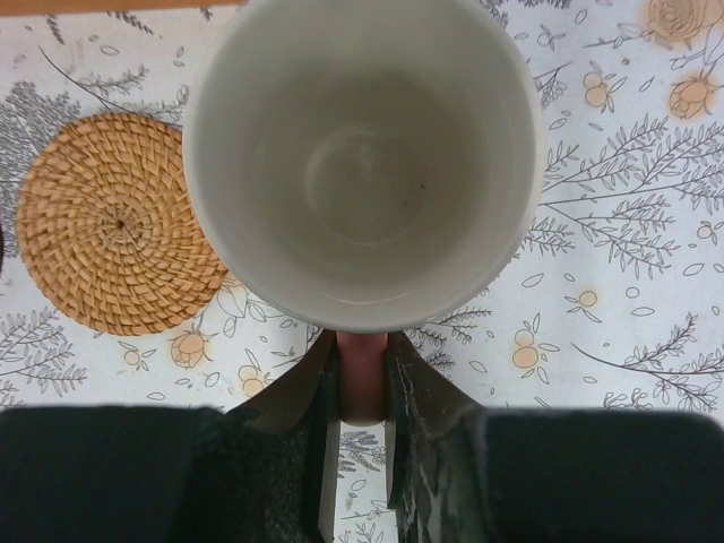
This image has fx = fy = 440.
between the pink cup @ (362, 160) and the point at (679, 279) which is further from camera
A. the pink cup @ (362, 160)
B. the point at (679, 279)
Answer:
B
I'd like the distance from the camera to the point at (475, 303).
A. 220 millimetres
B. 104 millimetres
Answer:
A
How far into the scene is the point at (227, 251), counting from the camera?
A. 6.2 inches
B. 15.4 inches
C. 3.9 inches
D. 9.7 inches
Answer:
C
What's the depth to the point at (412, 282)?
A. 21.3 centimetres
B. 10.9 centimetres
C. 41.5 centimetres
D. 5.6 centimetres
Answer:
B
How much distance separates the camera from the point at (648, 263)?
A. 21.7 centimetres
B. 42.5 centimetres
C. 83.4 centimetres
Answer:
A
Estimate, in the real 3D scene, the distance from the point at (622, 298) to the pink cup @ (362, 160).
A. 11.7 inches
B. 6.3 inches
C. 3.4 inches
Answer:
B
